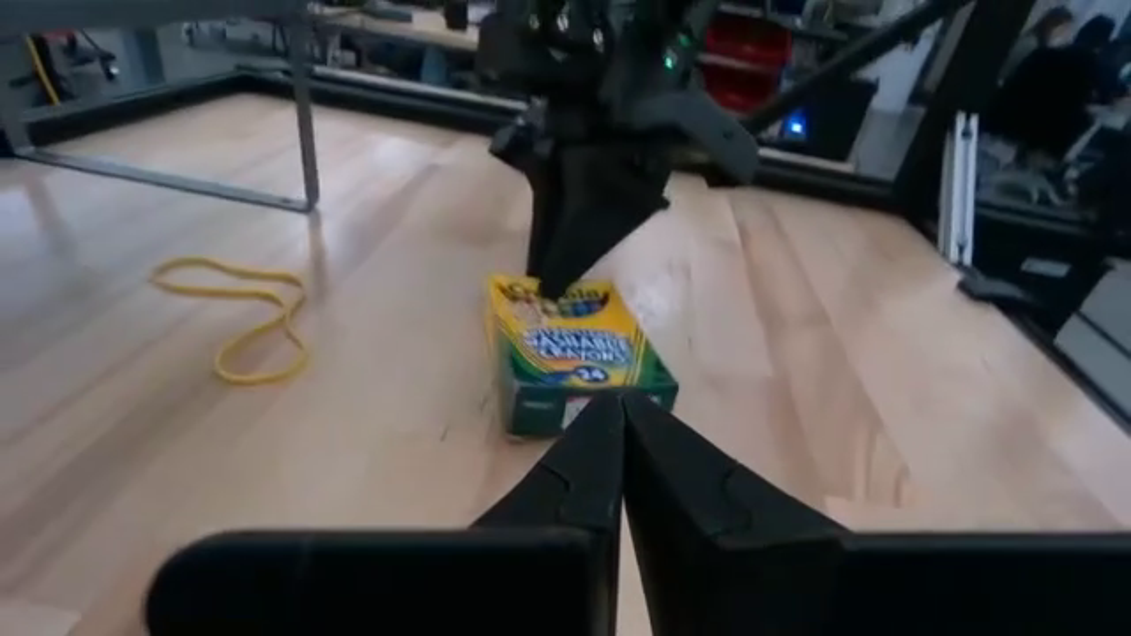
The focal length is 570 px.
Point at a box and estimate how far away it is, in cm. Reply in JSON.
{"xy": [571, 350], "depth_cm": 25.4}
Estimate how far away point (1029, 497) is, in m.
0.258
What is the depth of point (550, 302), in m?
0.289
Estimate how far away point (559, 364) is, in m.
0.244
